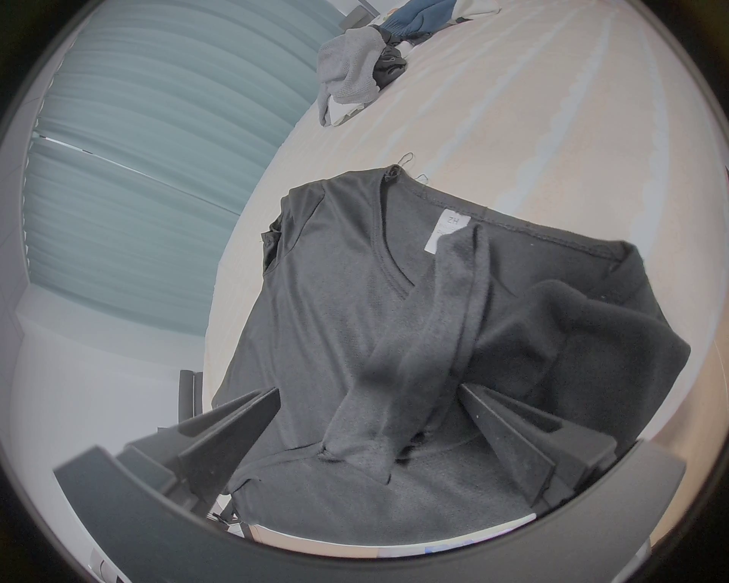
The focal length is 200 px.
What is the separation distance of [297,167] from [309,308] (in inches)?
15.85

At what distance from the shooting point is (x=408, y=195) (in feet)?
0.49

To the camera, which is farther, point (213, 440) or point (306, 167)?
point (306, 167)

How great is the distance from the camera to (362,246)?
166 mm

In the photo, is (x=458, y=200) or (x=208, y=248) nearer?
(x=458, y=200)

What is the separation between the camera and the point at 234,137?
0.96m

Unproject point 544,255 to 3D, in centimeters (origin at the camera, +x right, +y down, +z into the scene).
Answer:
(8.8, -1.8, 7.5)

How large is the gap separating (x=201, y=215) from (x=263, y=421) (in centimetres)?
177.9

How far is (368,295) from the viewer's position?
146 mm

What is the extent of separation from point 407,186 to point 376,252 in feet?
0.21

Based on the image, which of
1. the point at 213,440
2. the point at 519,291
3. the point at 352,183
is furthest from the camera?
the point at 352,183

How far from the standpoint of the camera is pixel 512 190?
97 mm

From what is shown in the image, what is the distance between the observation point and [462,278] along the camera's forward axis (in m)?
0.10

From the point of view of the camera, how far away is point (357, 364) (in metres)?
0.14

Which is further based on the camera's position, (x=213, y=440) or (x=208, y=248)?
(x=208, y=248)

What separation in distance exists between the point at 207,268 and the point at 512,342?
82.63 inches

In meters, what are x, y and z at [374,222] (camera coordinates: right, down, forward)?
(0.010, -0.060, 0.164)

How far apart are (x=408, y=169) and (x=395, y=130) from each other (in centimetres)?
8.5

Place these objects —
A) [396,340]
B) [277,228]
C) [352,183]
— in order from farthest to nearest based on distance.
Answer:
[277,228] > [352,183] > [396,340]

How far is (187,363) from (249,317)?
7.577ft

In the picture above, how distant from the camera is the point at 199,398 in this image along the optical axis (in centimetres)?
150.4

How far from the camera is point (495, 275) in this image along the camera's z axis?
0.09 meters

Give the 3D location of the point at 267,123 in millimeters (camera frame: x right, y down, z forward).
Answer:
(-661, -1150, 1001)
